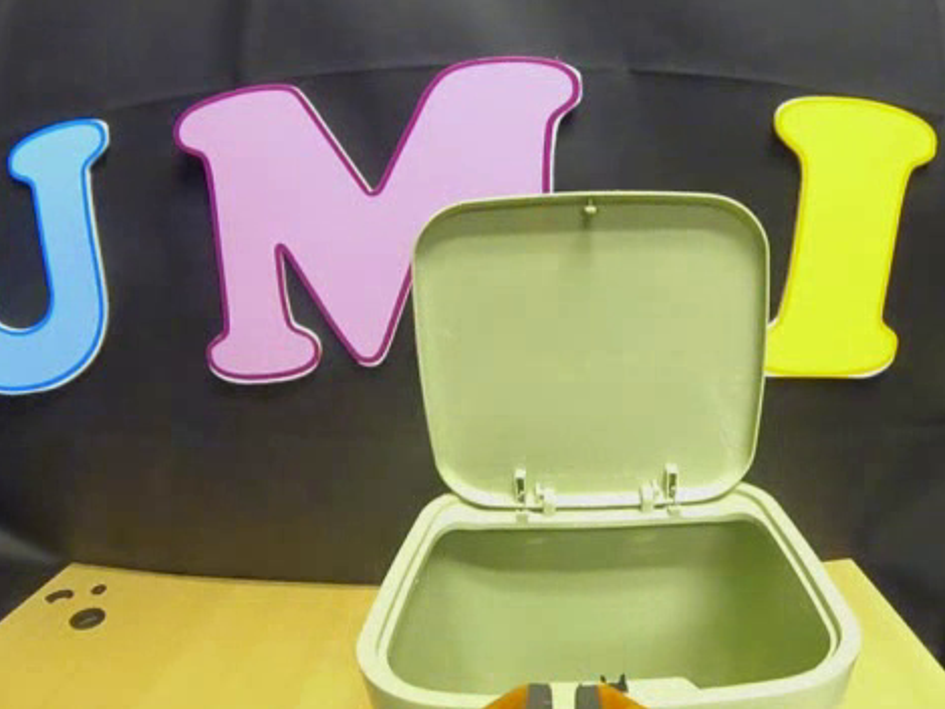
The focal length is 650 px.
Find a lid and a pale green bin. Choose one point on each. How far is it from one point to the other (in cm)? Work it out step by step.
Lid: at (589, 291), depth ~ 34.2 cm
Pale green bin: at (599, 562), depth ~ 41.3 cm
Offset across the image ~ 18.5 cm
Depth offset = 41.3 - 34.2 = 7.1 cm
Total distance = sqrt(offset across the image**2 + depth offset**2) = sqrt(18.5**2 + 7.1**2) = 19.8 cm
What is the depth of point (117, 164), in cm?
45.2
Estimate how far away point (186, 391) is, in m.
0.577
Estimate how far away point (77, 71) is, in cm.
39.4
